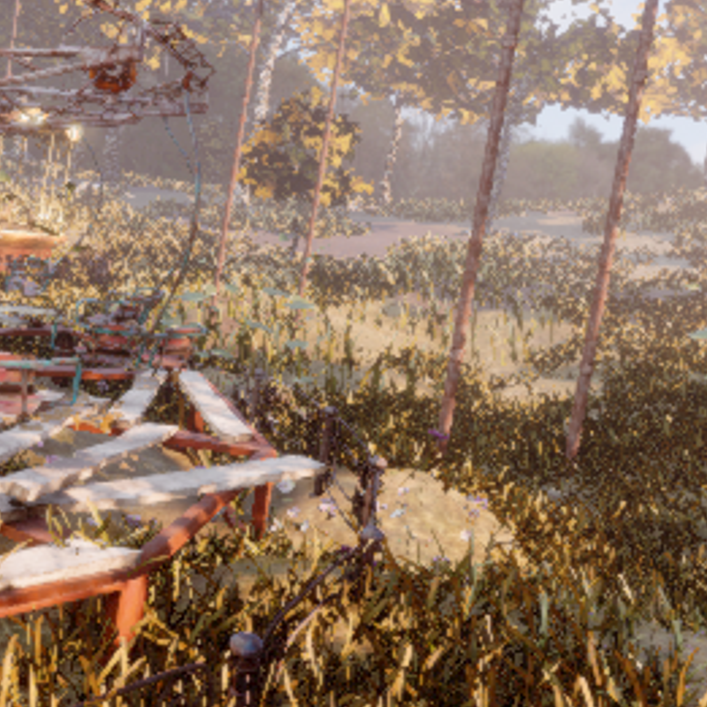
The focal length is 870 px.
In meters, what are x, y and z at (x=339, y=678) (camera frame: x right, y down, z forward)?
(-0.10, 1.79, 5.08)

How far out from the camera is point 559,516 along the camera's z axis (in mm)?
10489

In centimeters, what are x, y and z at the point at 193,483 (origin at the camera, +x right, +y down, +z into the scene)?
(-119, 93, 638)

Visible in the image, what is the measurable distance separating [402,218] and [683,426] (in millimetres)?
51818

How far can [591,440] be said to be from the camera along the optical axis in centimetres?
1270

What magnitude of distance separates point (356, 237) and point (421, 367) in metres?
30.8

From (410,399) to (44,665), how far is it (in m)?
12.2

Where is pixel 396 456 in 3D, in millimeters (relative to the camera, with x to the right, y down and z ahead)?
(486, 1226, 11092)

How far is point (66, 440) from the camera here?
10.2 metres

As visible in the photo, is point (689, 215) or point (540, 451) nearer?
point (540, 451)

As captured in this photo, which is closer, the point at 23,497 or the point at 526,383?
the point at 23,497

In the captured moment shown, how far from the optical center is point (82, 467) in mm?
5723

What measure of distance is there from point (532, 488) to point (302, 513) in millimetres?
3221

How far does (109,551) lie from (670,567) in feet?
19.9

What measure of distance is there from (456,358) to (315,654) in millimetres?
6740

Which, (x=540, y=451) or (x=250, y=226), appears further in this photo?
(x=250, y=226)

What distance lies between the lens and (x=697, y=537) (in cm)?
986

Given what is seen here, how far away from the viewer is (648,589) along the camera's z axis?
8761 mm

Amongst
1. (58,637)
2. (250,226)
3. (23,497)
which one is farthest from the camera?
(250,226)

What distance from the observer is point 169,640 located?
487 cm

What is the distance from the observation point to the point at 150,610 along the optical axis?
16.5ft

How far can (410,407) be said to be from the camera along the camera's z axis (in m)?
15.1

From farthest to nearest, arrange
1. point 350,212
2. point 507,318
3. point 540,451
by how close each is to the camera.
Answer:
point 350,212 → point 507,318 → point 540,451
